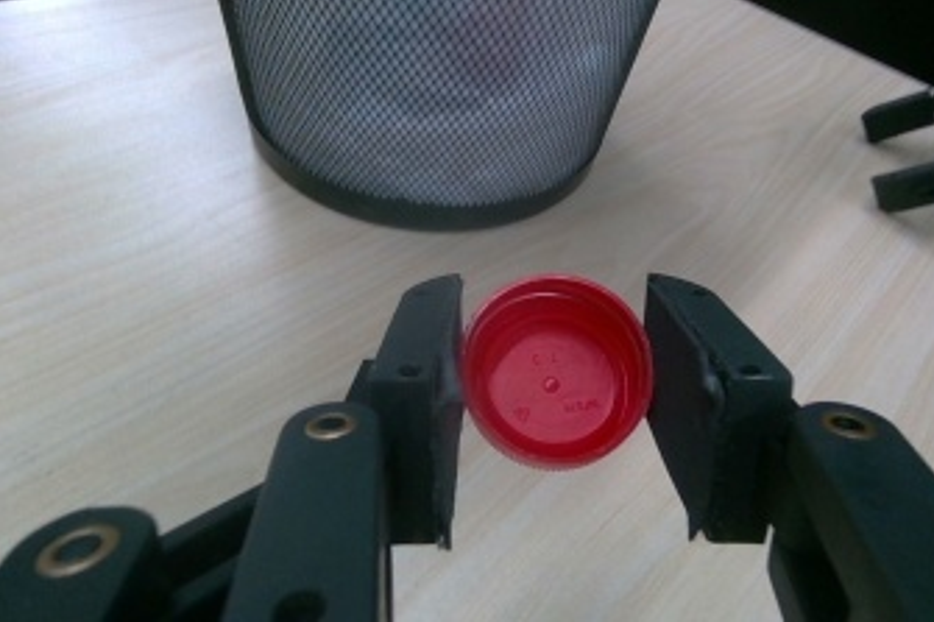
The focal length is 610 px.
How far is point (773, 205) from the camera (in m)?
0.340
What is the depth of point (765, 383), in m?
0.073
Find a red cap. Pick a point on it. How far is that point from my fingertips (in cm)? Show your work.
Where the fingertips would meet: at (548, 327), depth: about 11.4 cm
Red cap: at (556, 344), depth: about 9.8 cm
Forward = object depth - fingertip depth = 9.8 - 11.4 = -1.6 cm
Right of the fingertips: about 0.0 cm
Down from the fingertips: about 0.2 cm
Straight-line distance = sqrt(forward^2 + right^2 + down^2) = sqrt((-1.6)^2 + 0.0^2 + 0.2^2) = 1.6 cm
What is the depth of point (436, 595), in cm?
17.5
